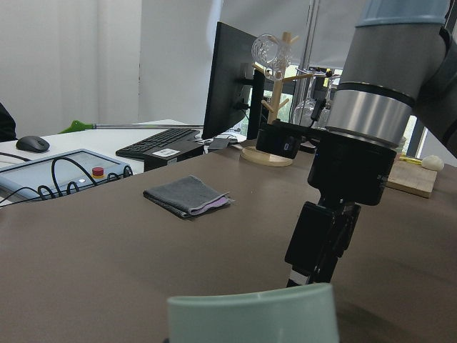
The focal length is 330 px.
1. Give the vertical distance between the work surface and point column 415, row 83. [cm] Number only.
26.4
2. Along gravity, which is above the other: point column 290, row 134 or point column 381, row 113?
point column 381, row 113
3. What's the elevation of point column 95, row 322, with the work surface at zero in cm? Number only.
0.0
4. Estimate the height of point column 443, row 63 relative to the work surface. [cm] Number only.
28.6
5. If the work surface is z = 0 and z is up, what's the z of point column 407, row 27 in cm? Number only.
31.0
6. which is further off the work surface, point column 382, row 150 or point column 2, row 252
point column 382, row 150
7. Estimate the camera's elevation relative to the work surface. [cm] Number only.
27.0
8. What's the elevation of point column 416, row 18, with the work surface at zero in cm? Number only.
31.8
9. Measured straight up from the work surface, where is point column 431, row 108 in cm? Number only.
23.7
